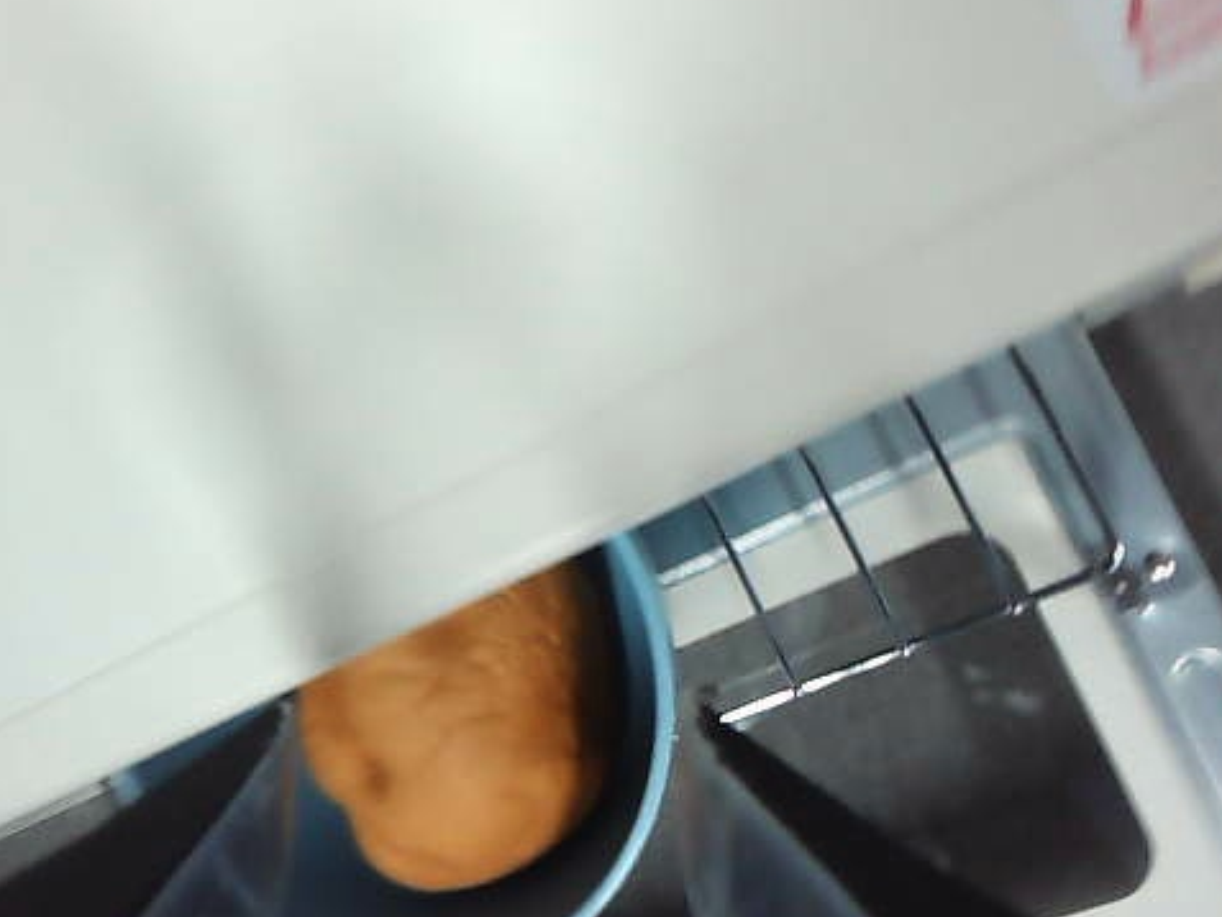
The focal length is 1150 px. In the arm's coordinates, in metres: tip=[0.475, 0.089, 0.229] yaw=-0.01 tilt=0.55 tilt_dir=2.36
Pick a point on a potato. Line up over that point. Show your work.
Potato: pixel (459, 728)
Where the gripper would land: (785, 608)
Error right in the image ≈ -0.038 m
Error up in the image ≈ -0.015 m
Image right, in the arm's axes = (cos(yaw), sin(yaw)) = (cos(-0.01), sin(-0.01)) = (1.000, -0.010)
Image up, in the arm's axes = (-sin(yaw), cos(yaw)) = (0.010, 1.000)
Move = error right · image right + error up · image up = -0.038 · (1.000, -0.010) + (-0.015) · (0.010, 1.000) = (-0.038, -0.015) m
New position = tip + move = (0.475, 0.089) + (-0.038, -0.015) = (0.437, 0.074) m
Distance to move = √((-0.038)² + (-0.015)²) = 0.041 m
Lined up to begin with (within 0.02 m)? 0.041 ≥ 0.02, so no
